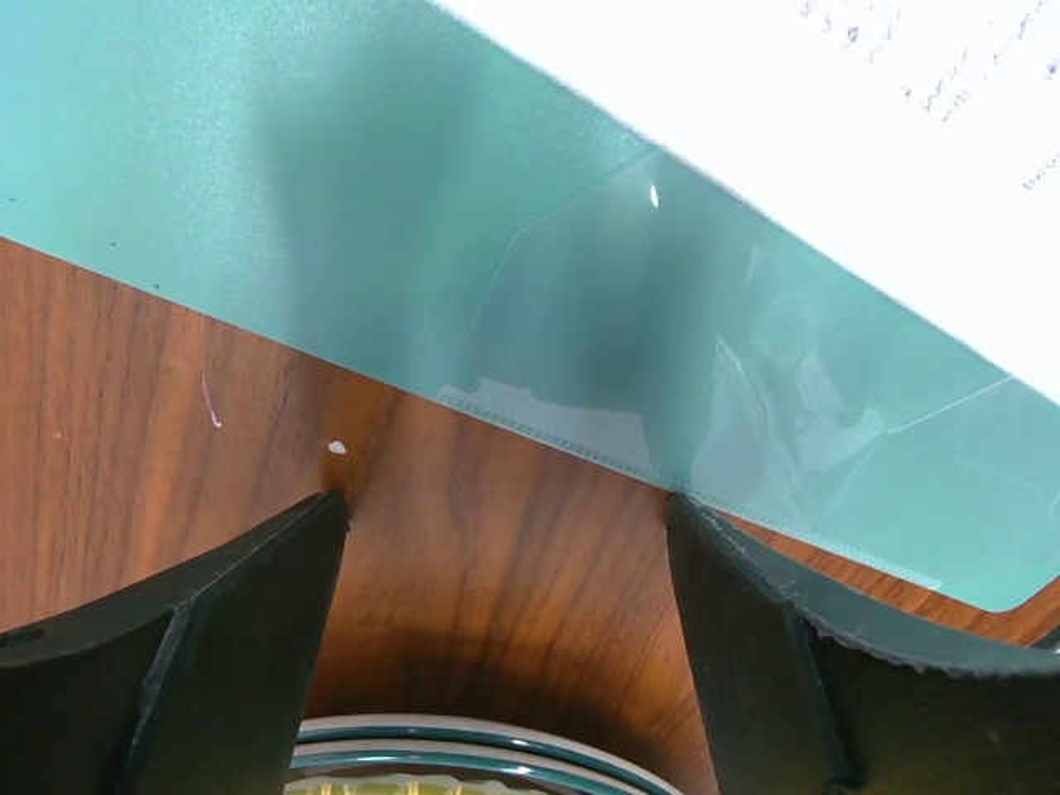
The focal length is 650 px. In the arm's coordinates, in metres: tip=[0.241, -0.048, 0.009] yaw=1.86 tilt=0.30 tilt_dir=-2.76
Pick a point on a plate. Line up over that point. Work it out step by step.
Plate: pixel (482, 767)
Where the gripper would land: (505, 502)
Gap right in the picture: about -0.005 m
Gap up in the picture: about -0.055 m
Picture right, in the arm's axes = (cos(yaw), sin(yaw)) = (cos(1.86), sin(1.86)) = (-0.285, 0.958)
Picture up, in the arm's axes = (-sin(yaw), cos(yaw)) = (-0.958, -0.285)
Move = gap right * picture right + gap up * picture up = -0.005 * (-0.285, 0.958) + (-0.055) * (-0.958, -0.285) = (0.054, 0.011) m
New position = tip + move = (0.241, -0.048) + (0.054, 0.011) = (0.295, -0.037) m
Length of the move = sqrt(0.054^2 + 0.011^2) = 0.055 m
Lined up already (within 0.02 m)? 0.055 >= 0.02, so no
